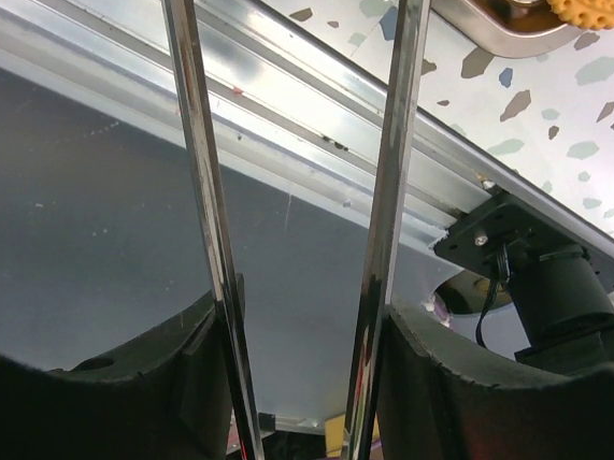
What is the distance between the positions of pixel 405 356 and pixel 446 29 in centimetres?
16.7

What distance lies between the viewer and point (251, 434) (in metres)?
0.119

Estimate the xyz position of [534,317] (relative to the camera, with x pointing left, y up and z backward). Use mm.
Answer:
(-165, -64, -303)

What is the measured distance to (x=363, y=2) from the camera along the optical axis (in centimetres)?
18.5

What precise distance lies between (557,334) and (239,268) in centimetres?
23.6

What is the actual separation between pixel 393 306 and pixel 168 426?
6.4cm

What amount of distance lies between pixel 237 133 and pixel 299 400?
0.465 meters

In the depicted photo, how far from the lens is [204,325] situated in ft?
0.320

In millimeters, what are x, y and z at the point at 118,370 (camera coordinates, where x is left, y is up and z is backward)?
(30, -23, -68)

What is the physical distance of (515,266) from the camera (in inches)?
13.06

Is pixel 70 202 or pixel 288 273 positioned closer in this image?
pixel 70 202

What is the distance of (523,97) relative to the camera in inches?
8.99

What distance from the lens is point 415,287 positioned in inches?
14.56

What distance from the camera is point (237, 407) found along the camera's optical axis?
0.118m

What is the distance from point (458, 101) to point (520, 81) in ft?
0.106

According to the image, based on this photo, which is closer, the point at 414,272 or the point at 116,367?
the point at 116,367

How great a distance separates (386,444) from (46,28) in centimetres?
20.9

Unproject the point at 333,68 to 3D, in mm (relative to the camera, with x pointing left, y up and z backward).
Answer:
(-13, 79, -208)

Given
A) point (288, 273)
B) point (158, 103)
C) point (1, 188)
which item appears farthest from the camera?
point (288, 273)

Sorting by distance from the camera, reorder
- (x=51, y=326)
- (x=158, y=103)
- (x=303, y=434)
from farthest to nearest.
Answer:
(x=303, y=434), (x=51, y=326), (x=158, y=103)

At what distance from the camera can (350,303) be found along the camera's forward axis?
385mm

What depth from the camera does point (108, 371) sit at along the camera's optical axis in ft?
0.218

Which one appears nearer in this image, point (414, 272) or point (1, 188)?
point (1, 188)
